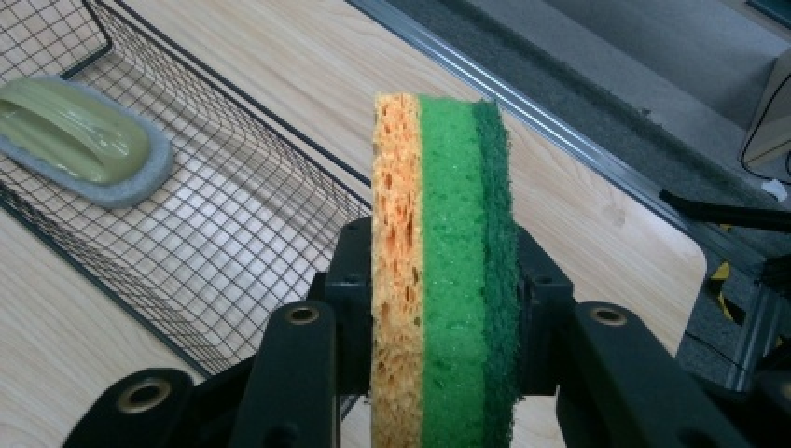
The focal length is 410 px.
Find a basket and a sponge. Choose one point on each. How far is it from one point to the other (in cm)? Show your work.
Basket: at (202, 256), depth ≈ 32.3 cm
Sponge: at (443, 249), depth ≈ 7.1 cm
Difference in the image plane ≈ 16.3 cm
Depth difference = 32.3 - 7.1 = 25.2 cm
Total distance = √(difference in the image plane² + depth difference²) = √(16.3² + 25.2²) = 30.0 cm
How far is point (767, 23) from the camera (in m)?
1.049
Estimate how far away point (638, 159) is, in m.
1.182
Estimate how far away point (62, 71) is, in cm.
35.8
